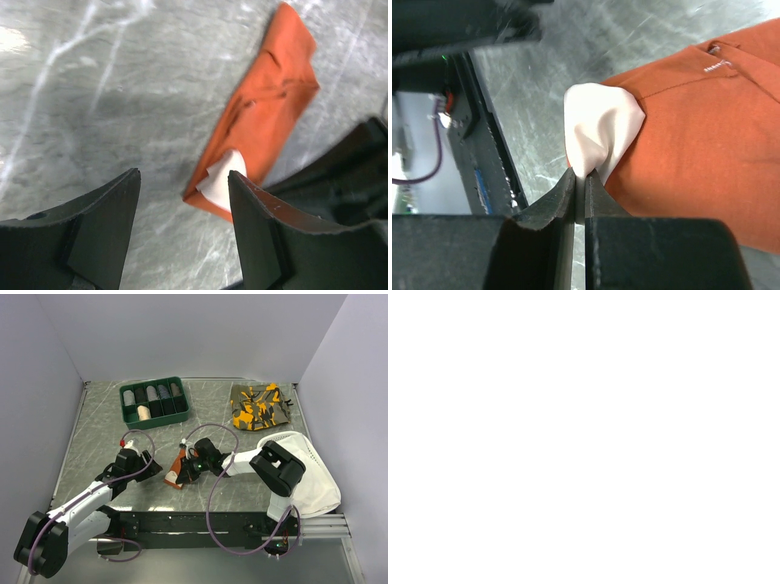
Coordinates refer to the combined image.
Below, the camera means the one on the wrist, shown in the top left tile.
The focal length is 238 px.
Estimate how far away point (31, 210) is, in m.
0.139
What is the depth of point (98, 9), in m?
0.137
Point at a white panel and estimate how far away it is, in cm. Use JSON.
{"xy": [223, 178], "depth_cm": 20.0}
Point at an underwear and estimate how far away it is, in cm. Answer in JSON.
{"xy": [260, 121], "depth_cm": 23.1}
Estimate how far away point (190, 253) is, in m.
0.223
